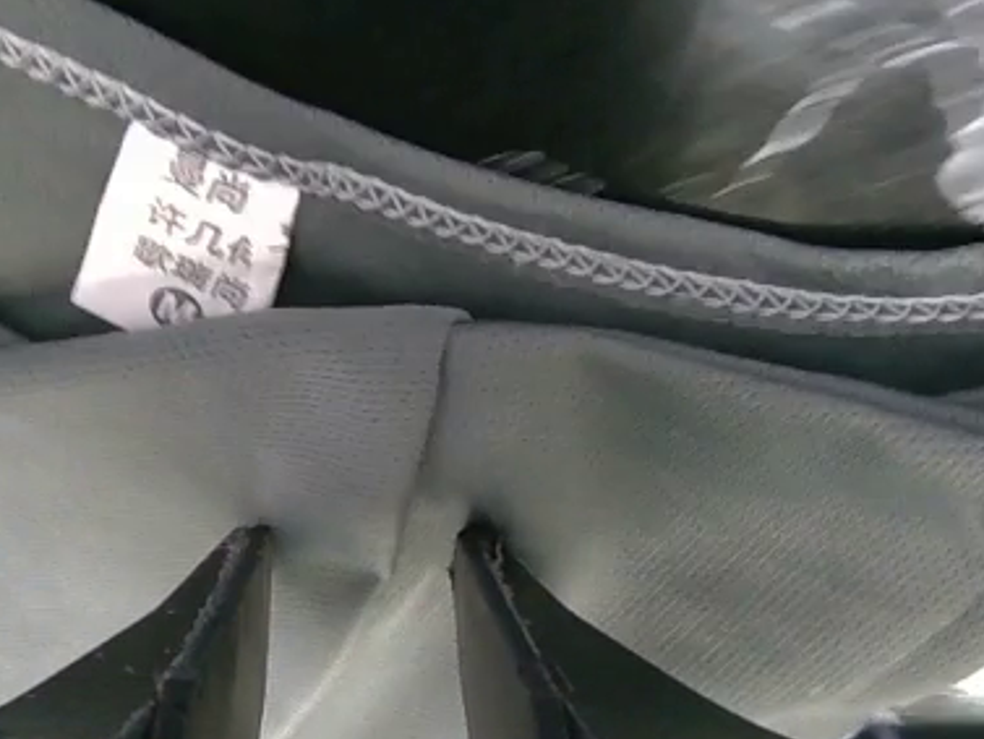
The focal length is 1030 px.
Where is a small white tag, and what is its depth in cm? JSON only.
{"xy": [191, 231], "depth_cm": 12.1}
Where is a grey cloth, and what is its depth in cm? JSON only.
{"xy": [823, 479], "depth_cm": 12.4}
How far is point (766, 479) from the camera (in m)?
0.126
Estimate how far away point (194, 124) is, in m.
0.113
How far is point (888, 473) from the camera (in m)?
0.122
